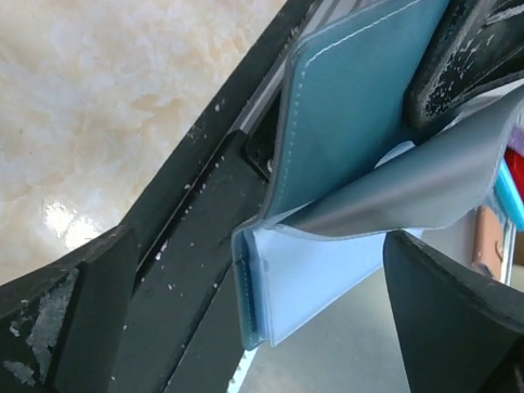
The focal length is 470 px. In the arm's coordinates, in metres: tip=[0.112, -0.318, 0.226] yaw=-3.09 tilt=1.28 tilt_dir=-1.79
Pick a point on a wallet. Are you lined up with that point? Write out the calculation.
Wallet: at (339, 199)
Spot straight below the gripper: (36, 285)
Offset right in the picture ≈ 0.007 m
Offset up in the picture ≈ 0.010 m
Picture right, in the arm's axes = (cos(yaw), sin(yaw)) = (cos(-3.09), sin(-3.09)) = (-0.999, -0.052)
Picture up, in the arm's axes = (-sin(yaw), cos(yaw)) = (0.052, -0.999)
Move = offset right × picture right + offset up × picture up = 0.007 × (-0.999, -0.052) + 0.010 × (0.052, -0.999) = (-0.006, -0.010) m
Target = tip + move = (0.112, -0.318) + (-0.006, -0.010) = (0.106, -0.328) m
Distance to move = √((-0.006)² + (-0.010)²) = 0.012 m
Lined up (within 0.02 m)? 0.012 < 0.02, so yes
